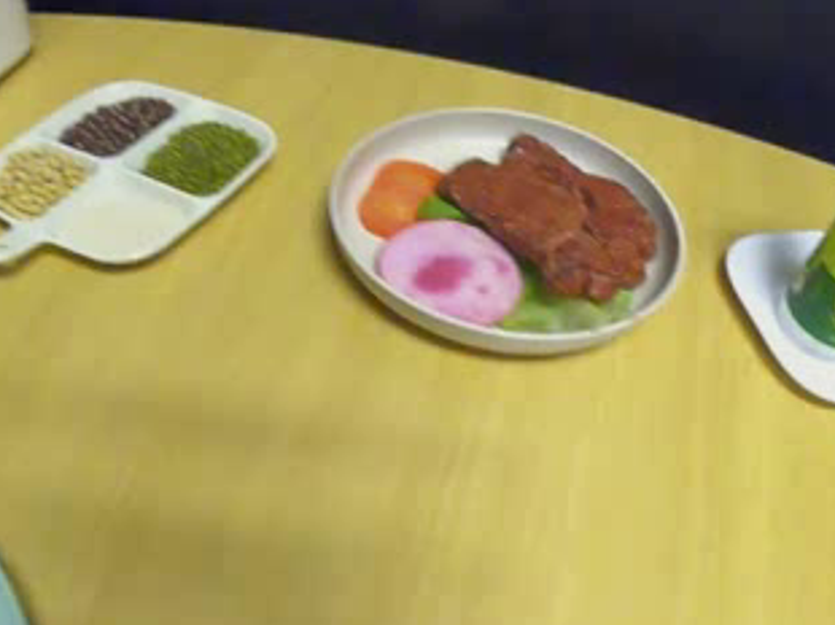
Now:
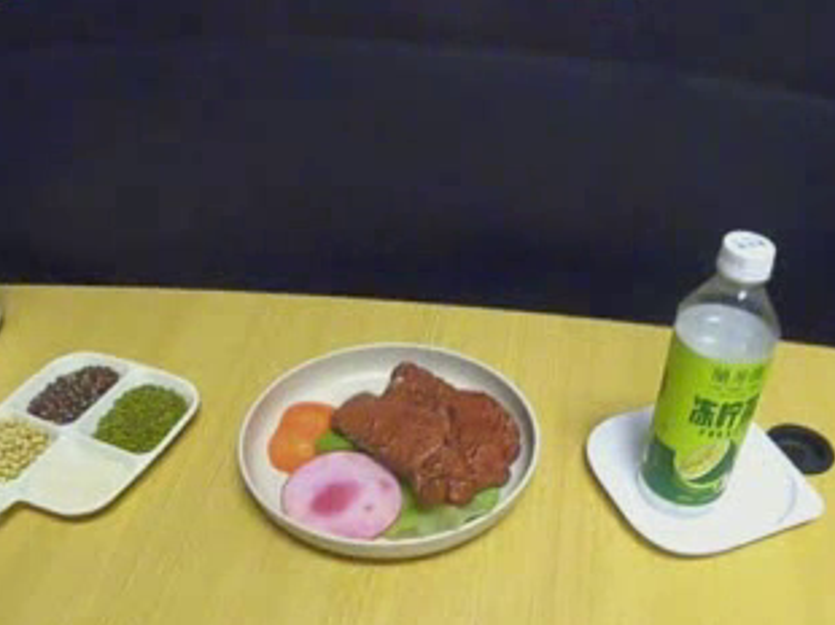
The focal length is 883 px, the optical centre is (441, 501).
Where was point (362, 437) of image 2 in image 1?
[478, 208]
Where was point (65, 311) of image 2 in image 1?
[115, 40]
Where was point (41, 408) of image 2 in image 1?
[78, 138]
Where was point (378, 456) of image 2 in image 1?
[497, 233]
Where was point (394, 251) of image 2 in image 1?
[508, 23]
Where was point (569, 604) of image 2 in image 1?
[704, 439]
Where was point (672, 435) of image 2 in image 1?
out of view
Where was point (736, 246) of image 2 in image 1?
out of view
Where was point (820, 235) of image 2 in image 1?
out of view
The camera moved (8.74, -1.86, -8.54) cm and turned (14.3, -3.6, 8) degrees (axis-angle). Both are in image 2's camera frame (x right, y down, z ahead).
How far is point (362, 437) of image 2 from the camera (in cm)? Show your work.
Match in image 1: (478, 208)
Lens distortion: too large to triangulate
Depth ≈ 59.5 cm
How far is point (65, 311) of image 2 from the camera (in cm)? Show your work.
Match in image 1: (115, 40)
Lens distortion: too large to triangulate
Depth ≈ 78.3 cm
